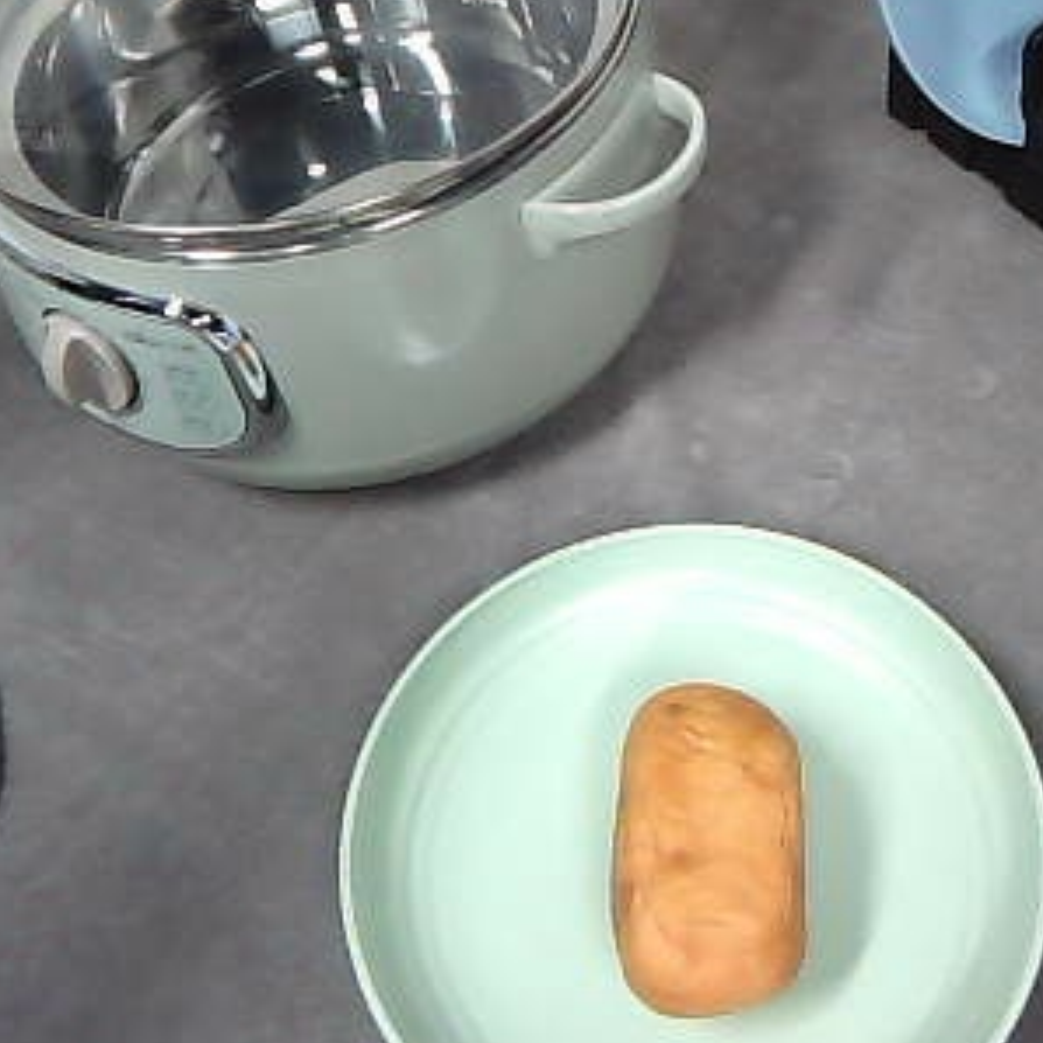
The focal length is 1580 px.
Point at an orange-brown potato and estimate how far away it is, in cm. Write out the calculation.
Position in the image: (708, 848)
Opposite edges: (708, 684), (708, 1013)
Size in pixels = 1013 − 684 = 329 px
Real size ≈ 8.8 cm
Distance from the camera = focal length × real size / size in pixels = 1580 × 8.8 / 329 = 42.3 cm
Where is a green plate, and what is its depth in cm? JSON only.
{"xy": [474, 834], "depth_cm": 47.2}
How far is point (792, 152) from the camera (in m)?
0.660
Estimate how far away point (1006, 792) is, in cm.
45.2
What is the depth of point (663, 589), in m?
0.514
